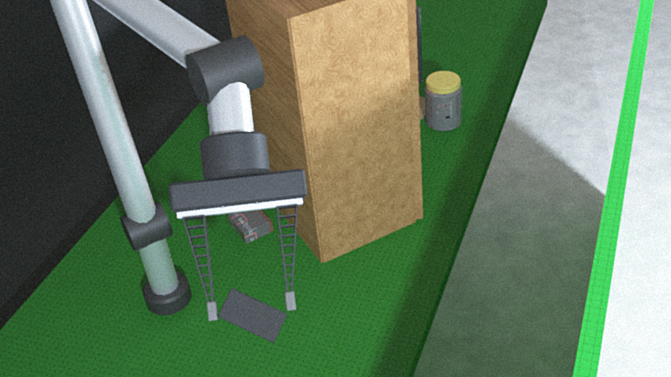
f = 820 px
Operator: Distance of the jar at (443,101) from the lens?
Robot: The jar at (443,101) sits about 5.3 feet away.
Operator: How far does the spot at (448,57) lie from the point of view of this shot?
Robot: Roughly 6.2 feet.
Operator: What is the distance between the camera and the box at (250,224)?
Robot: I'd estimate 4.7 feet.
